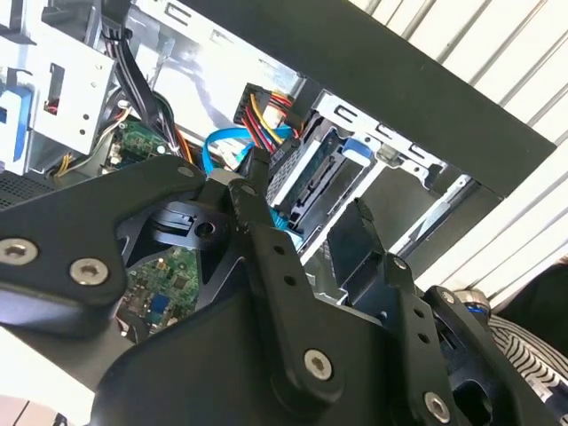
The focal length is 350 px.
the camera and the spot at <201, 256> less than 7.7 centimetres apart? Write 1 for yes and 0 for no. 0
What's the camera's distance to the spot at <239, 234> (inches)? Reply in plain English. Along the camera's viewing axis, the spot at <239, 234> is 4.0 inches out.
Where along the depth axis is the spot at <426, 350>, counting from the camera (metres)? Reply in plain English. From where the picture was taken, the spot at <426, 350> is about 0.084 metres away.
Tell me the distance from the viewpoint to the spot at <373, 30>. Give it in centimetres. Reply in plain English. Relative to the camera, the spot at <373, 30> sits at a depth of 15.4 centimetres.
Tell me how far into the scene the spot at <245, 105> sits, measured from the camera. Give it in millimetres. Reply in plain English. The distance between the lens and the spot at <245, 105> is 202 millimetres.
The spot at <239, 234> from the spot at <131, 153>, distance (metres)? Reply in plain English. The straight-line distance between the spot at <239, 234> and the spot at <131, 153> is 0.308 metres.
